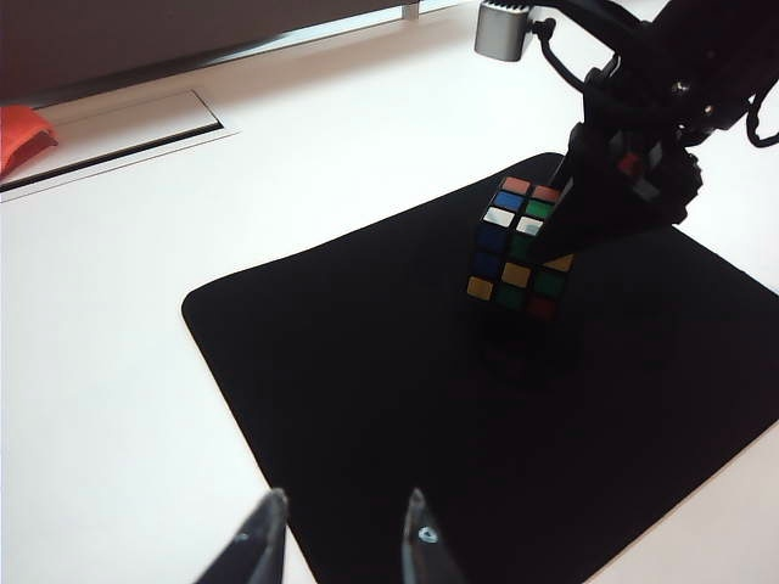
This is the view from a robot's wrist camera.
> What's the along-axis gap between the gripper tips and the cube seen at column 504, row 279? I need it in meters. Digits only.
0.245
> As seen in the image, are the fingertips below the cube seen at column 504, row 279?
yep
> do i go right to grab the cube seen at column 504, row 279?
yep
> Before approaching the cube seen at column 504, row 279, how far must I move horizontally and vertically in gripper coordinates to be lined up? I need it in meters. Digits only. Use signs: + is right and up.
[0.073, -0.082]
